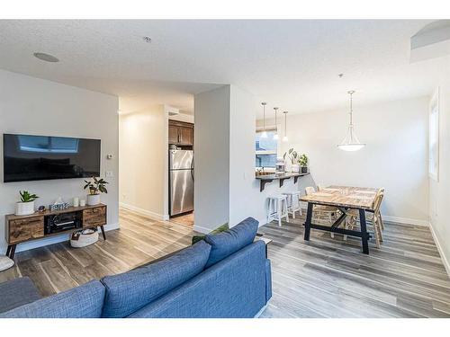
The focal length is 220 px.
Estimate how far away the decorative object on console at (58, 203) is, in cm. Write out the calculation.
Edge pixels: (48, 207), (70, 204)
Actual span ≈ 34.3 cm
Apparent span = √((70 − 48)² + (207 − 204)²) = 22 px
Distance = focal length × actual span ÷ apparent span = 220 × 34.3 ÷ 22 = 343.0 cm
